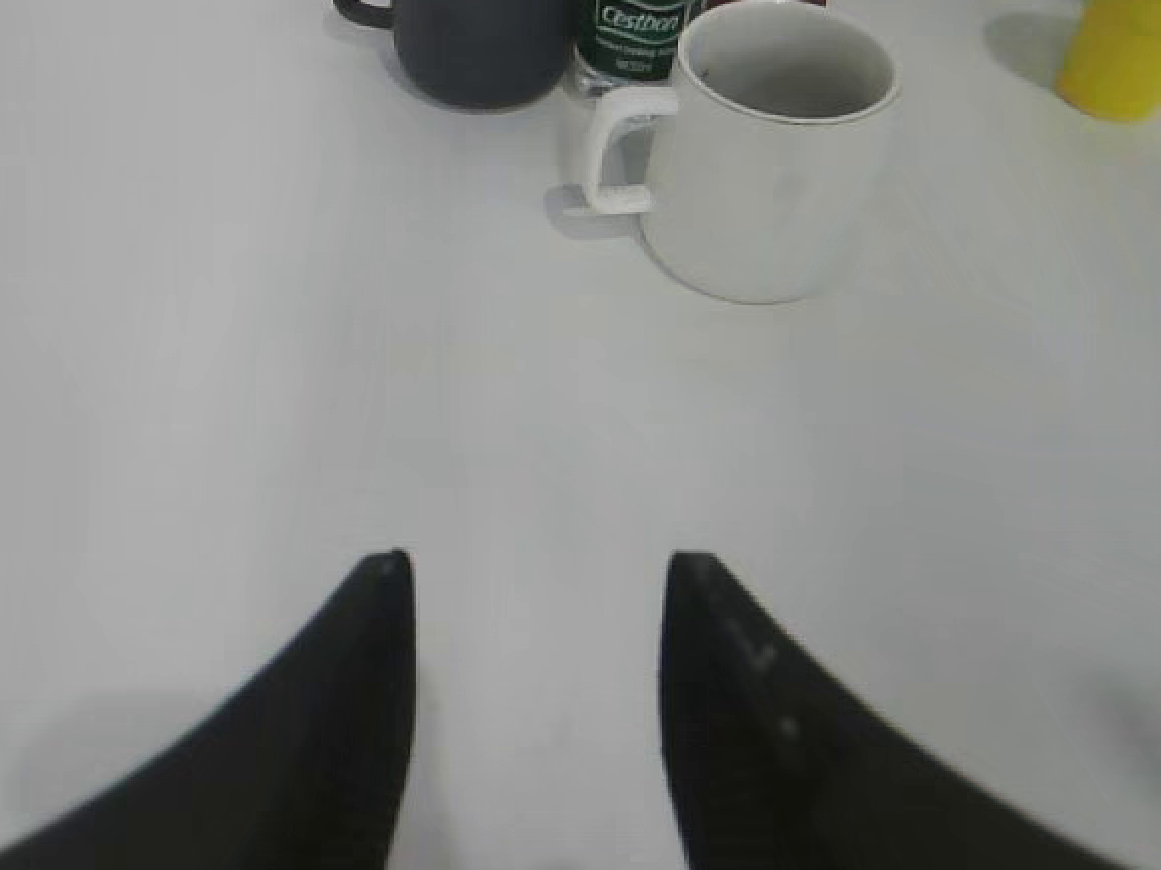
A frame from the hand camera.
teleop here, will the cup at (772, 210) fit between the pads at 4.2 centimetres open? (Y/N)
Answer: N
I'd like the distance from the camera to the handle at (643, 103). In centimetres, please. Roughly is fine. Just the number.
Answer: 37
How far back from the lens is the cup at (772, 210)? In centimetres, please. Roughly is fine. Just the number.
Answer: 37
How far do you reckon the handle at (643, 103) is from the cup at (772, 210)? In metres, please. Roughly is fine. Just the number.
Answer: 0.06
